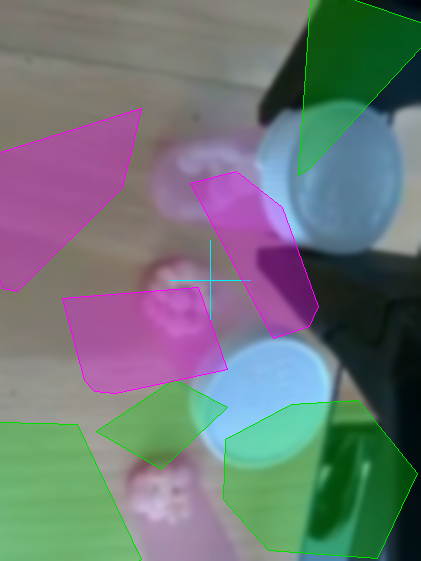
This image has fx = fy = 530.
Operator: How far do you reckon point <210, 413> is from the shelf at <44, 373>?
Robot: 0.070 metres
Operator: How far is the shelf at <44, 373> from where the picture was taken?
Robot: 0.148 metres
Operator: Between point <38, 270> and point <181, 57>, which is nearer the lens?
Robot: point <38, 270>
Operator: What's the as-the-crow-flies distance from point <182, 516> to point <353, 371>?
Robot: 0.104 metres
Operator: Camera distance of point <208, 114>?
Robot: 0.139 metres
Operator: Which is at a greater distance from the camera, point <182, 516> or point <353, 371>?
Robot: point <182, 516>
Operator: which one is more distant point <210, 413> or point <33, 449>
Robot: point <33, 449>
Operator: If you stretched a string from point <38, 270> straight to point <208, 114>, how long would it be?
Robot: 0.062 metres
